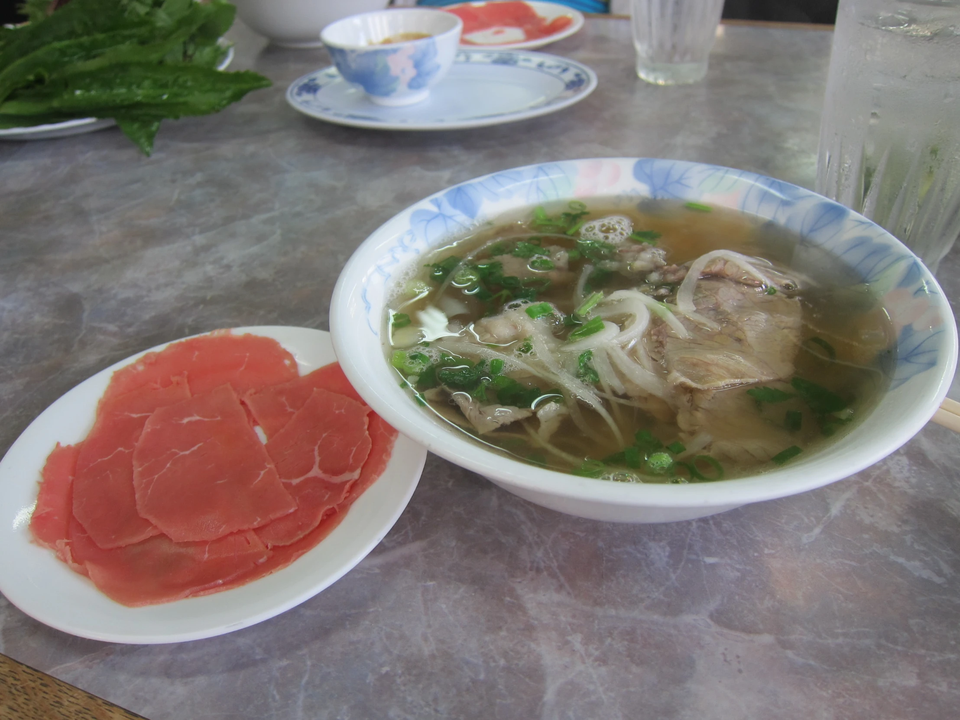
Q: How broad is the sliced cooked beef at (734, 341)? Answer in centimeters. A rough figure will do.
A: Probably around 5 centimetres.
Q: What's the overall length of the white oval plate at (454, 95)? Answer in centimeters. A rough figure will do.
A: That's around 21 centimetres.
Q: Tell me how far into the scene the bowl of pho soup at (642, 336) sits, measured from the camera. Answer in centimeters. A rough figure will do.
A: It's roughly 30 centimetres from the lens.
